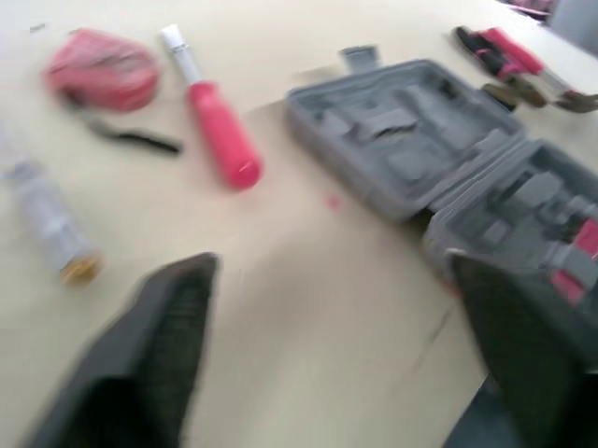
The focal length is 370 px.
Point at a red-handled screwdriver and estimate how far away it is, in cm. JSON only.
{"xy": [239, 163], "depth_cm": 19.5}
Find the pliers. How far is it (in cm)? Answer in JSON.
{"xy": [491, 56], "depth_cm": 42.4}
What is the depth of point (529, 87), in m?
0.406
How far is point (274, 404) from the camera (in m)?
0.135
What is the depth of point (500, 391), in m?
0.080
